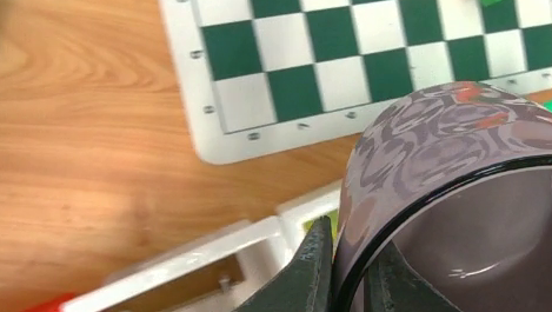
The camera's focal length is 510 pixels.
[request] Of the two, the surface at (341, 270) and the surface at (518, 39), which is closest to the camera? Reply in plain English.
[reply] Should be the surface at (341, 270).
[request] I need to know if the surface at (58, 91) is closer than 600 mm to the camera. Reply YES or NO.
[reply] YES
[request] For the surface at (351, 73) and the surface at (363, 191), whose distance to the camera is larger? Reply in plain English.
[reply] The farther one is the surface at (351, 73).
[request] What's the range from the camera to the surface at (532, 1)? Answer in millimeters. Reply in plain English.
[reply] It's 408 mm away.
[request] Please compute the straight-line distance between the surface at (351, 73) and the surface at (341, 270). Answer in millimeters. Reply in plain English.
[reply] It comes to 289 mm.
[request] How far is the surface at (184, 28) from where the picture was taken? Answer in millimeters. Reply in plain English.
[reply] The depth is 355 mm.
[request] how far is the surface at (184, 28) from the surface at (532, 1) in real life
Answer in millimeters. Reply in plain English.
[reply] I get 286 mm.
